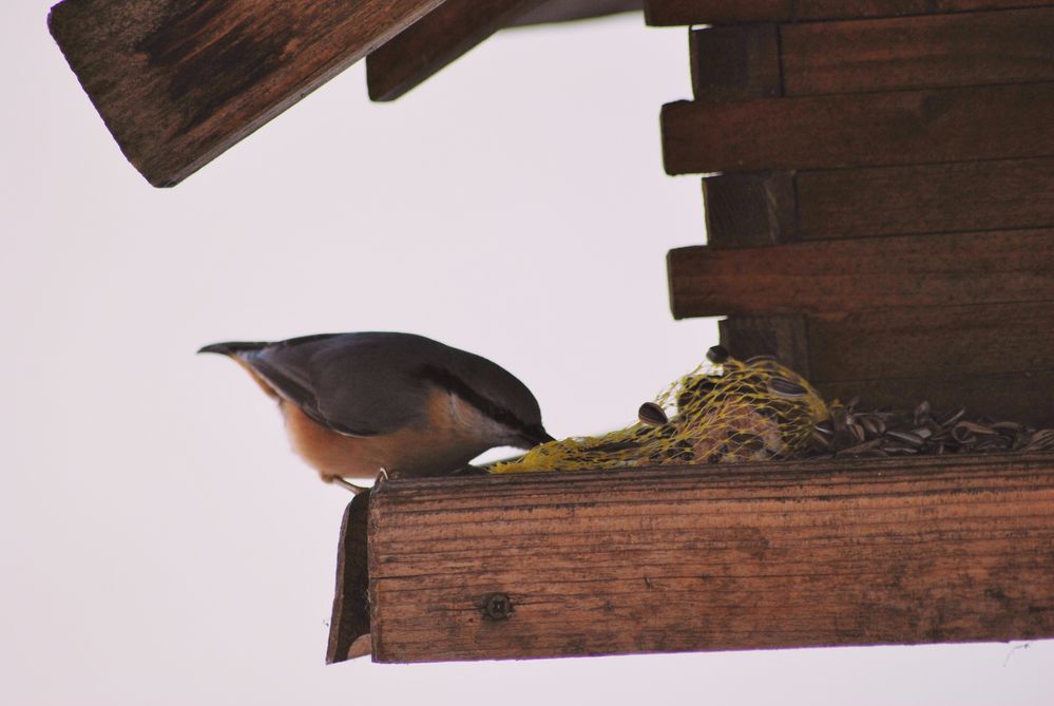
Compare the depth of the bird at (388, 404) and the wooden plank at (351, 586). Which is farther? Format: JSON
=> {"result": "bird"}
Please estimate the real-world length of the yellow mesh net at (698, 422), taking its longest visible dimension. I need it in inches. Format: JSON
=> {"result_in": 4.6}
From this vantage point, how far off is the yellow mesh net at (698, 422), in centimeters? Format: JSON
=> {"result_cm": 71.5}
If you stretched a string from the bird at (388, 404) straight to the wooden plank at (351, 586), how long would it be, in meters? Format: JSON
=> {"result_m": 0.199}
